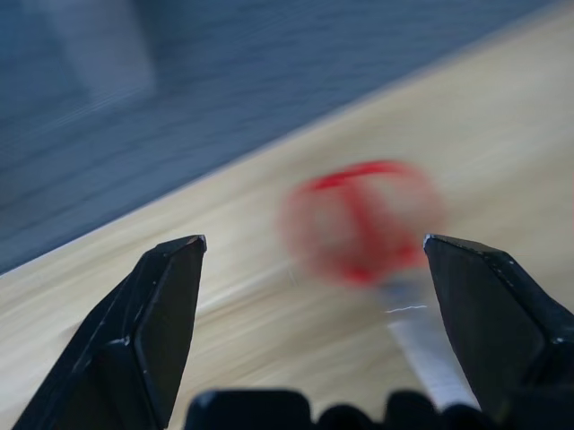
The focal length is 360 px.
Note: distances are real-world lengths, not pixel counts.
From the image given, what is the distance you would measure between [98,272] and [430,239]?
0.792ft

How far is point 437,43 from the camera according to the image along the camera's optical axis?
252 millimetres

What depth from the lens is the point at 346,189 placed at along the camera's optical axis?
0.25 metres

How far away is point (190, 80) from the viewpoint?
0.688ft

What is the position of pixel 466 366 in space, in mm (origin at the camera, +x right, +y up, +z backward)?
(42, -35, -82)

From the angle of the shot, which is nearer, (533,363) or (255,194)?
(533,363)

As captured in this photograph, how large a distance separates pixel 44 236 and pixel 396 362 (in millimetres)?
268

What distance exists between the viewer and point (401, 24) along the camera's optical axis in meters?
0.23

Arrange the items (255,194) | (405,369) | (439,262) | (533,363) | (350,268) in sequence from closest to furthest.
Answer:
(533,363) → (439,262) → (405,369) → (350,268) → (255,194)

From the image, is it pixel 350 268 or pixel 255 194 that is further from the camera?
pixel 255 194

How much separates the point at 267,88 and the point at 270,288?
13.1cm

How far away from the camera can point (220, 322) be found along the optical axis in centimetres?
22.3

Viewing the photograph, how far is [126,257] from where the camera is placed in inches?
10.30

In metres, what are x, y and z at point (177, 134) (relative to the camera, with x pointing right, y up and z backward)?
(-0.074, 0.056, -0.239)

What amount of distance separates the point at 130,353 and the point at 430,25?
26.7cm

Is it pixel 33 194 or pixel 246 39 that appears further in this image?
pixel 33 194

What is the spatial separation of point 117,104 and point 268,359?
0.571 feet

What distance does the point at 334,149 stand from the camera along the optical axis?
0.26 metres

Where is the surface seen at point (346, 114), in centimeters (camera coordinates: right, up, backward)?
(4.6, 8.0, -27.4)

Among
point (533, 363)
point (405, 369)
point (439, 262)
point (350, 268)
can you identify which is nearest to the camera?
point (533, 363)

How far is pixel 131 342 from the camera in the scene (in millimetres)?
61

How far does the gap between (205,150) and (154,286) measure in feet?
0.66

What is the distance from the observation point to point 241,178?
0.27m
